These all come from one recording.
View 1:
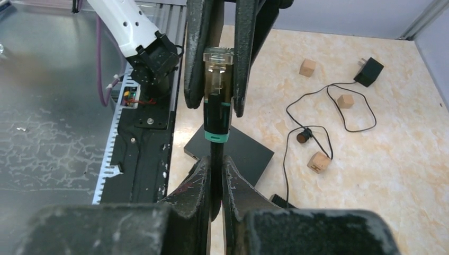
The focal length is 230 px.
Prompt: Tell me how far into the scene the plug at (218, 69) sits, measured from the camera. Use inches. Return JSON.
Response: {"value_in": 3.4}

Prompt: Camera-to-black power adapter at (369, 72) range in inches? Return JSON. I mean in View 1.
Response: {"value_in": 23.3}

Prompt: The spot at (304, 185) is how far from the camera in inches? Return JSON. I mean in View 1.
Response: {"value_in": 18.7}

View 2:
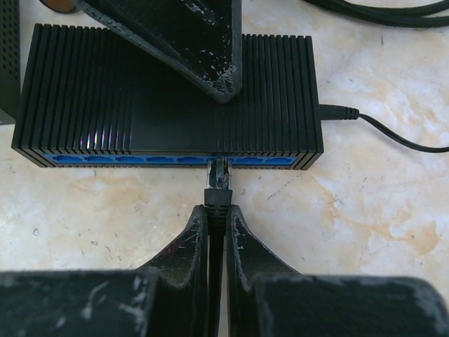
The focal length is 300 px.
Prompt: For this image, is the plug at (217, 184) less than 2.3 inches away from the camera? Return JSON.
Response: {"value": false}

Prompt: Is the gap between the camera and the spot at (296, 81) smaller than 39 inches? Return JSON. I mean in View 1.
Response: {"value": true}

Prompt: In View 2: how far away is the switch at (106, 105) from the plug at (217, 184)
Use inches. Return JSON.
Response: {"value_in": 2.4}

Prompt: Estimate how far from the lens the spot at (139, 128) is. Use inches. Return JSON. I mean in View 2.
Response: {"value_in": 5.4}

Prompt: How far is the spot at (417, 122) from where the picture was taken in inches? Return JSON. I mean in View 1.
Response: {"value_in": 22.5}

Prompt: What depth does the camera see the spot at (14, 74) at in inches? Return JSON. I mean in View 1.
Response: {"value_in": 20.4}

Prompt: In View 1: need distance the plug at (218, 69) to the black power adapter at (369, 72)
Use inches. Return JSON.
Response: {"value_in": 25.3}

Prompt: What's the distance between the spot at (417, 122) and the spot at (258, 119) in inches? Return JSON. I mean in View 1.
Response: {"value_in": 16.2}

